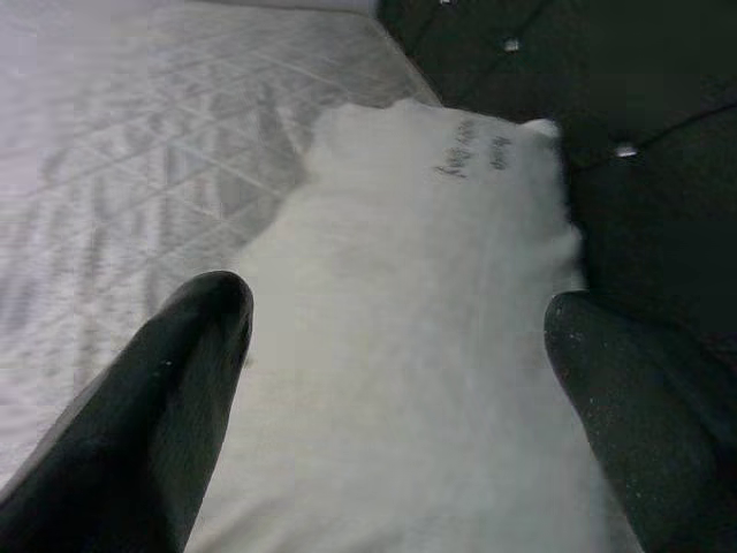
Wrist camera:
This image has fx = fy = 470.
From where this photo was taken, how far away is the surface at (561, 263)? About 16.5 in from the camera.
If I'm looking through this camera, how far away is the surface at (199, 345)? Approximately 2.9 in.
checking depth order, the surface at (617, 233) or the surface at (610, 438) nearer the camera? The surface at (610, 438) sits closer.
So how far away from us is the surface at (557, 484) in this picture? 10.8 in.
